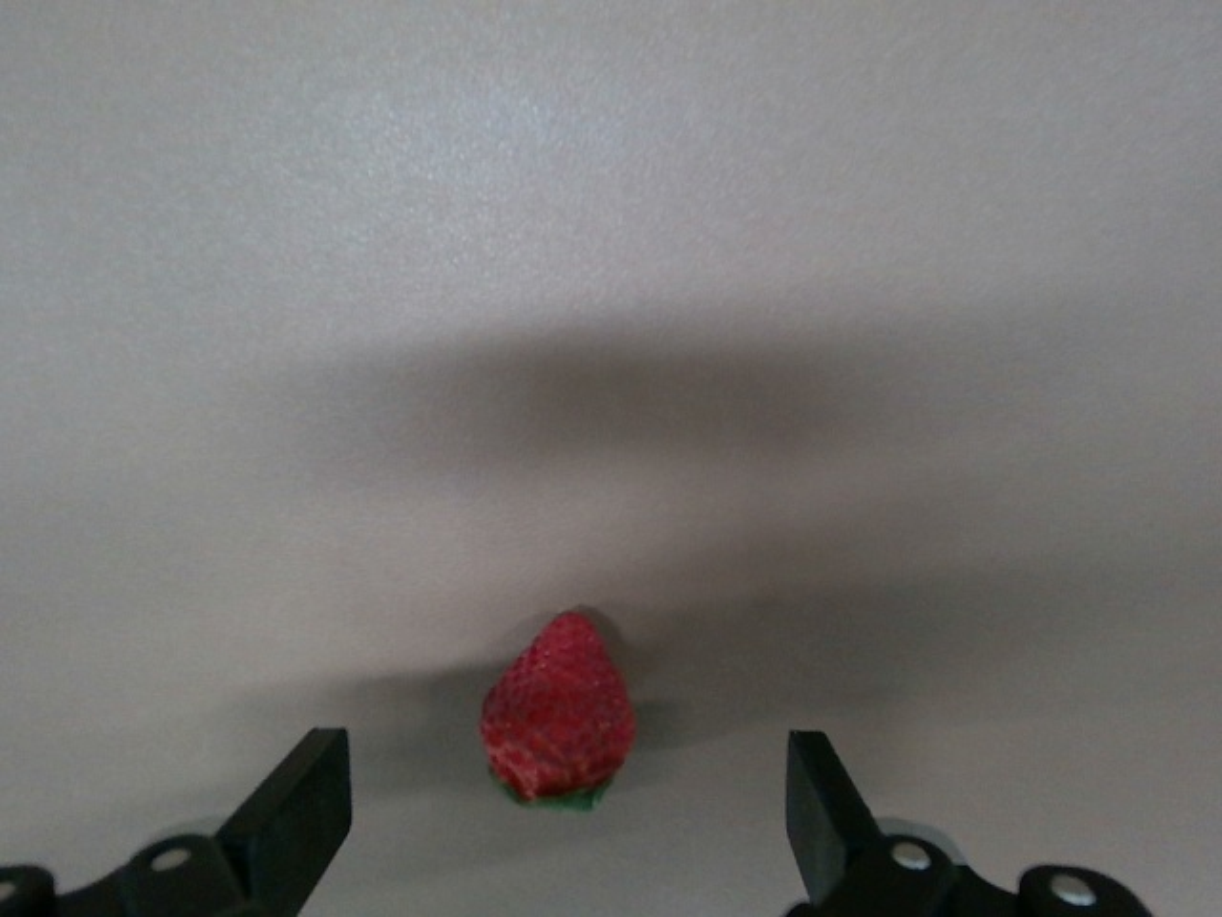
<question>Determine whether the strawberry at (558,725) is narrower than 0.02 m. Reply YES or NO.</question>
<answer>NO</answer>
<question>What's the depth of the strawberry at (558,725) in this frame? Measure in m. Leave out the unit.</question>
<answer>0.148</answer>
